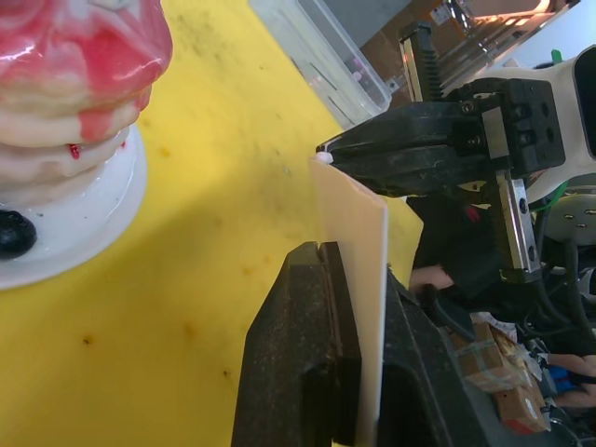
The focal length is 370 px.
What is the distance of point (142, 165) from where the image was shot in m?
0.141

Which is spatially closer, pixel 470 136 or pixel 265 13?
pixel 470 136

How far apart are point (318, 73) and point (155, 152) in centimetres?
25.0

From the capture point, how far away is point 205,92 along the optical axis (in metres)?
0.220

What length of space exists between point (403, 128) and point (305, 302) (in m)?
0.082

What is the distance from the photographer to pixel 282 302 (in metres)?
0.066

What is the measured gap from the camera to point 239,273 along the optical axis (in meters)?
0.160

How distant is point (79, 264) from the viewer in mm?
106

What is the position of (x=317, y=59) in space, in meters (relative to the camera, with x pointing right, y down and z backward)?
(0.018, -0.170, -0.376)

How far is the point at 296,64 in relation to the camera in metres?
0.359

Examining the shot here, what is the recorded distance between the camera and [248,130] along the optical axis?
23.2 centimetres

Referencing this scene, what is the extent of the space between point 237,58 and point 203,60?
1.73 inches

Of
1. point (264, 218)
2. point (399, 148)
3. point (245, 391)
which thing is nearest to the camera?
point (245, 391)

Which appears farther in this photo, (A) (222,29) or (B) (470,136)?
(A) (222,29)

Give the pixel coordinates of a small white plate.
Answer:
(83, 218)

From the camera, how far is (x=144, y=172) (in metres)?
0.139

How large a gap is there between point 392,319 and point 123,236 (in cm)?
10.4

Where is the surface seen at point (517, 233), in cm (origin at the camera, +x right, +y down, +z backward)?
(8.6, 0.4, -14.5)
